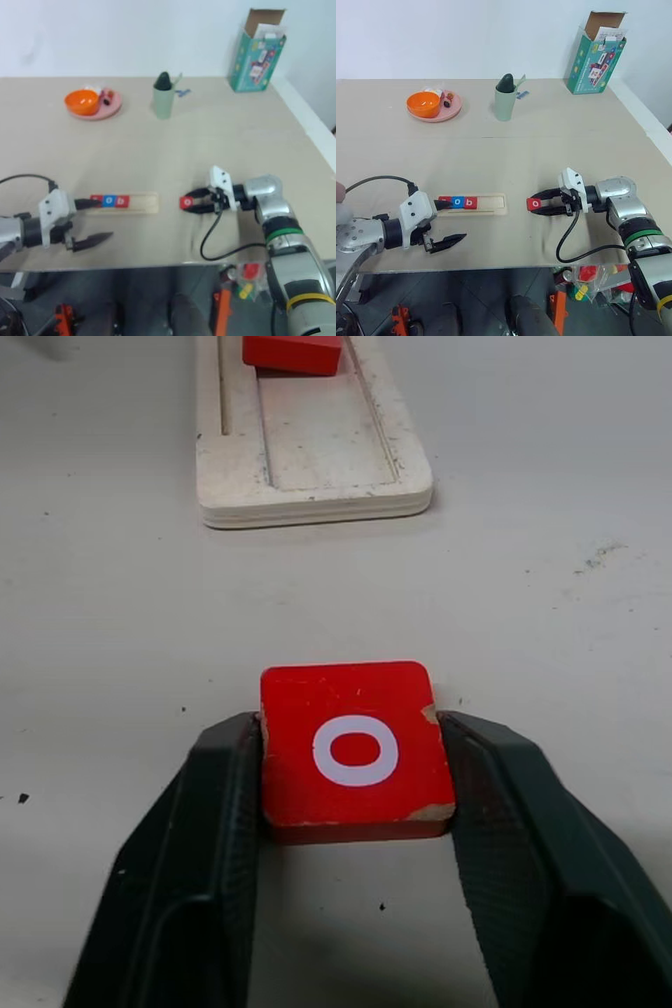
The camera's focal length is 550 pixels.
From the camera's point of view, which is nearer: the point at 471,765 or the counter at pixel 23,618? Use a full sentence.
Between the point at 471,765 and the counter at pixel 23,618, the lens is nearest to the point at 471,765.

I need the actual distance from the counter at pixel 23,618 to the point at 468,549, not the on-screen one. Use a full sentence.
The real-world distance between the counter at pixel 23,618 and the point at 468,549 is approximately 10 centimeters.

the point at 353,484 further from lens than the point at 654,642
yes

